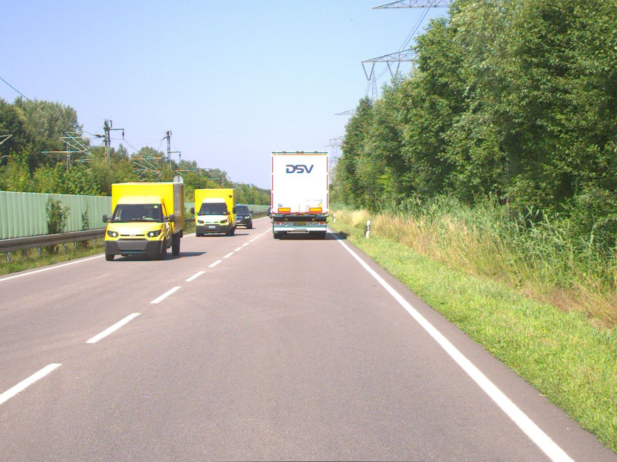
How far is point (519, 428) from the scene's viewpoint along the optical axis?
9.08 metres

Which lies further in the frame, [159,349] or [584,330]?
[584,330]

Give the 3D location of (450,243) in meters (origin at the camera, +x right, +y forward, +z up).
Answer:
(4.16, 38.53, -0.36)

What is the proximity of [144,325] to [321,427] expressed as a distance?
25.7ft

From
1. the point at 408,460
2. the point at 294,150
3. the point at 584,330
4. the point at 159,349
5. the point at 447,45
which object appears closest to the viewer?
the point at 408,460

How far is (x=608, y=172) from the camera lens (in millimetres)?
29427

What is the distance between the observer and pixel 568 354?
12.5m

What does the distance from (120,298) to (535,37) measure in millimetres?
14204

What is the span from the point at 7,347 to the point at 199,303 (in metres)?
6.34

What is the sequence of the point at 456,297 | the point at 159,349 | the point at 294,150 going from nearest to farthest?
the point at 159,349 → the point at 456,297 → the point at 294,150

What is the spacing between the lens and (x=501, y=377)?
38.8 ft

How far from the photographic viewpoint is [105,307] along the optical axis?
1942cm

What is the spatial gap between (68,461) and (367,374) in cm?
451

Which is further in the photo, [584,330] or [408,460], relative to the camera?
[584,330]

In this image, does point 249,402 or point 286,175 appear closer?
point 249,402

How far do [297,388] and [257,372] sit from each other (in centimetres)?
88

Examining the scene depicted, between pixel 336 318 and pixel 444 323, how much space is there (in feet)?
5.45

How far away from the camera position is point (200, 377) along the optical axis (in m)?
11.6

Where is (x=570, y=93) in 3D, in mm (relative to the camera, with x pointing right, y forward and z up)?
(5924, 29850, 3084)

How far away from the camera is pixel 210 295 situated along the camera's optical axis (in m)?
22.2

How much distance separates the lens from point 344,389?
11.0 metres

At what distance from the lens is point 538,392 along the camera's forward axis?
10.9 metres

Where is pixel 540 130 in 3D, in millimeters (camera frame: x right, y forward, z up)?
(5946, 33788, 2564)
